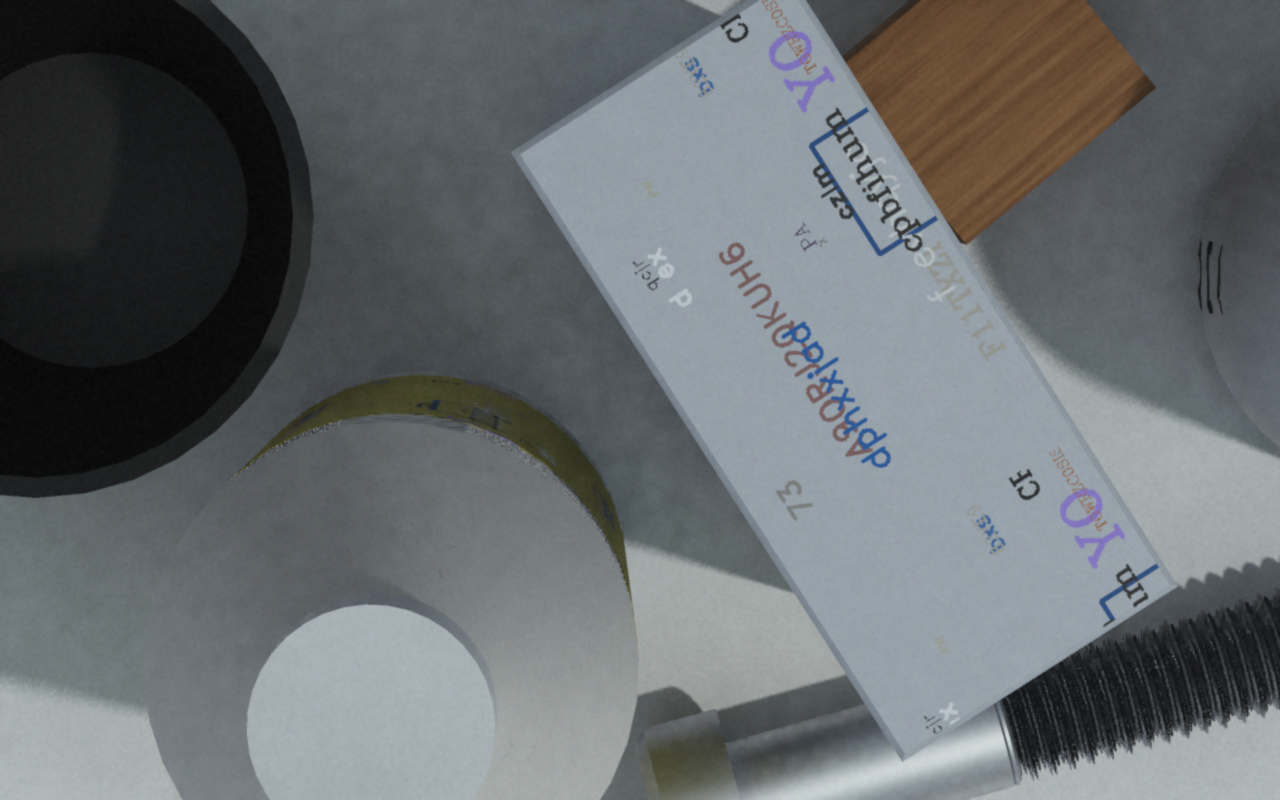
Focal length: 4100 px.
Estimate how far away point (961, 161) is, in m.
0.631
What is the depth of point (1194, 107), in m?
0.678
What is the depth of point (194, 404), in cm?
61.4
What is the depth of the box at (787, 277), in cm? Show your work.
Real span ≈ 8.8 cm
Opposite edges: (650, 63), (1040, 672)
Span in pixels = √((1040 - 650)² + (672 - 63)²) = 723 px
Distance from the camera = focal length × real span / span in pixels = 4100 × 8.8 / 723 = 49.9 cm
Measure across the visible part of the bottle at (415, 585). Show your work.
Real span ≈ 6.3 cm
Opposite edges: (159, 585), (629, 585)
Span in pixels = 629 - 159 = 470 px
